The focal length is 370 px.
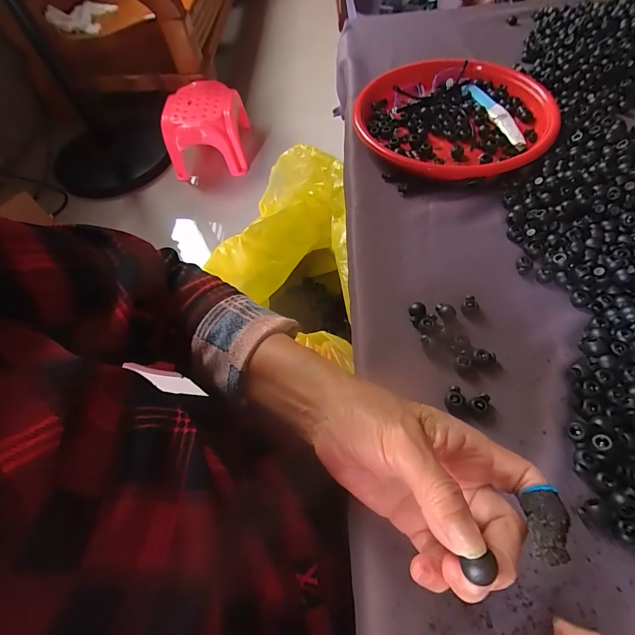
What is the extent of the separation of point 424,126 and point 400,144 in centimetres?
4.4

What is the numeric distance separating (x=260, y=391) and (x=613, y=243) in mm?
357

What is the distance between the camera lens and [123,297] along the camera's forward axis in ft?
0.844

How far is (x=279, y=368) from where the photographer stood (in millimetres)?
265

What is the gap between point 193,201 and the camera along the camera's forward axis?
1455 mm

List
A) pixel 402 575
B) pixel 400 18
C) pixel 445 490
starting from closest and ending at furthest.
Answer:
pixel 445 490 → pixel 402 575 → pixel 400 18

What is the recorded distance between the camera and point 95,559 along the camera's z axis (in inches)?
6.60

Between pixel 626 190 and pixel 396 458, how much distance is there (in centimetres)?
38.0

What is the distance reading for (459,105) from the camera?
0.493m

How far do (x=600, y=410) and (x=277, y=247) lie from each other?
1.450 ft

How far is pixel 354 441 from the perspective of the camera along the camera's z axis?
20.6 centimetres

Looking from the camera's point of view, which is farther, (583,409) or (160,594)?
(583,409)

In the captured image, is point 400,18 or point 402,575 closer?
point 402,575

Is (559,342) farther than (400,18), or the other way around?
(400,18)

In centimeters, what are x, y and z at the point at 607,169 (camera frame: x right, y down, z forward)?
(31.0, -15.9, 36.8)

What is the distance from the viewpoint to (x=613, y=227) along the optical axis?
34.6cm

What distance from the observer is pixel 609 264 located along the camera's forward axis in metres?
0.322

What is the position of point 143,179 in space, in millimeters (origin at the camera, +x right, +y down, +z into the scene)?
(-682, -550, 1455)

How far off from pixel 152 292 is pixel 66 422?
138mm

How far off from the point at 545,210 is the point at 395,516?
0.334 metres

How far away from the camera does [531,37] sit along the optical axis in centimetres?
59.9

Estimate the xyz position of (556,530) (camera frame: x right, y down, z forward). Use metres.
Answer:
(0.116, 0.103, 0.178)

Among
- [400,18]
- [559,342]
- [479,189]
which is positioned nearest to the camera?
[559,342]
